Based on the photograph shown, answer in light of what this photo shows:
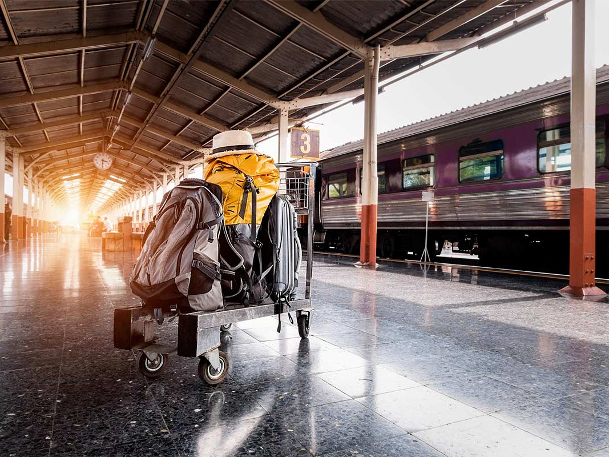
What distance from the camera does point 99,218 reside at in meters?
30.5

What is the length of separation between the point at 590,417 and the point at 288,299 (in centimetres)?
188

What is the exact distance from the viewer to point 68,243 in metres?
22.1

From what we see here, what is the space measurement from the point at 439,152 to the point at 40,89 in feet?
42.9

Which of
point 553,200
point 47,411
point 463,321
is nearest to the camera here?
point 47,411

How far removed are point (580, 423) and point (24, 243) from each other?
21.3 metres

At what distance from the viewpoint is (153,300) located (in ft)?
7.95

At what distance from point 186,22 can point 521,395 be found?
11.9m

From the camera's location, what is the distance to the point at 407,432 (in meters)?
1.82

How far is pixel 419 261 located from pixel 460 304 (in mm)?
6100

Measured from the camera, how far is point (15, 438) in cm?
175

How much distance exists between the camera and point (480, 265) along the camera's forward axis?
10.2m

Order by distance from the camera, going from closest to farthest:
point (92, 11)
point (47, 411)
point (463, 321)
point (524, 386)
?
point (47, 411), point (524, 386), point (463, 321), point (92, 11)

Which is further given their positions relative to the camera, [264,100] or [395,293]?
[264,100]

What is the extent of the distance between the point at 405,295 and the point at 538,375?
121 inches

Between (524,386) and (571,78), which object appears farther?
(571,78)

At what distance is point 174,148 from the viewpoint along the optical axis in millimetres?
23562

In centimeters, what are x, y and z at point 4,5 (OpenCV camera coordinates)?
(-616, -458, 897)

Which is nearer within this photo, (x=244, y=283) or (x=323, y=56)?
(x=244, y=283)

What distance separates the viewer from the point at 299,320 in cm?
330

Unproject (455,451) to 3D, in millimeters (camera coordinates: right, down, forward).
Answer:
(596, 875, 1658)

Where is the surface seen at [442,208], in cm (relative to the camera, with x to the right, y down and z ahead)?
(324, -48, 994)

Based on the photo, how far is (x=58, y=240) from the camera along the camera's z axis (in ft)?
85.2
